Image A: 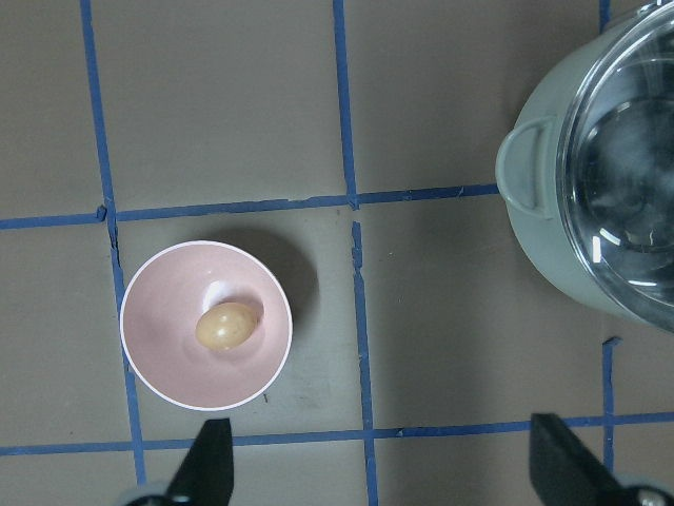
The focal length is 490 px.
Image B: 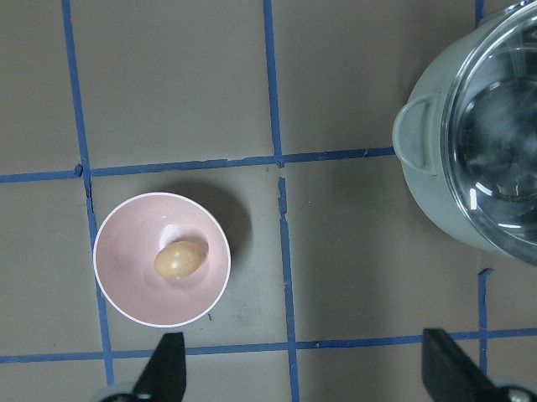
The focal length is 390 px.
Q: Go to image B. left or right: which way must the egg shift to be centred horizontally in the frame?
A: Right.
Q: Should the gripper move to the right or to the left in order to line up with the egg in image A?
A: Left.
